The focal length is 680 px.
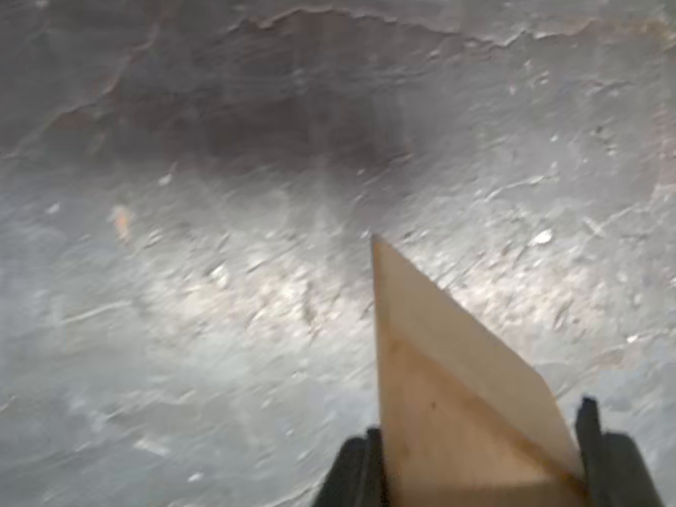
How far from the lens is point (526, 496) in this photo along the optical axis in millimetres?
94

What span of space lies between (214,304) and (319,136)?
0.132 ft

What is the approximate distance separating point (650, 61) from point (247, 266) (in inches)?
3.89

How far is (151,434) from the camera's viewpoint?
0.166 meters

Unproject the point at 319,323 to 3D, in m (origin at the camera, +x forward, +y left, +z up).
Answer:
(0.159, 0.003, -0.013)

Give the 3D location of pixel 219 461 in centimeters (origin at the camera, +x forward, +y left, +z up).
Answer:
(17.1, 2.4, -4.1)

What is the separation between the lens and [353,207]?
0.149m

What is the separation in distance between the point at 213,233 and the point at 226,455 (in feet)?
0.163

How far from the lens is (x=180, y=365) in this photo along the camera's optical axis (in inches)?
6.30

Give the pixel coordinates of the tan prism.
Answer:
(459, 354)

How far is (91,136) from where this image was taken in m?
0.138

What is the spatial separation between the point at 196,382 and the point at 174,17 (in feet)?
0.241

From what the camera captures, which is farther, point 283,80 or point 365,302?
point 365,302

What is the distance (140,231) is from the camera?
147 mm

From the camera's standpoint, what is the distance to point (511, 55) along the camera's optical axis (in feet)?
0.450

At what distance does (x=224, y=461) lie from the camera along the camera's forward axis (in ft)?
0.560

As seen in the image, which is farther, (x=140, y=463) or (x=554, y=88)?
(x=140, y=463)
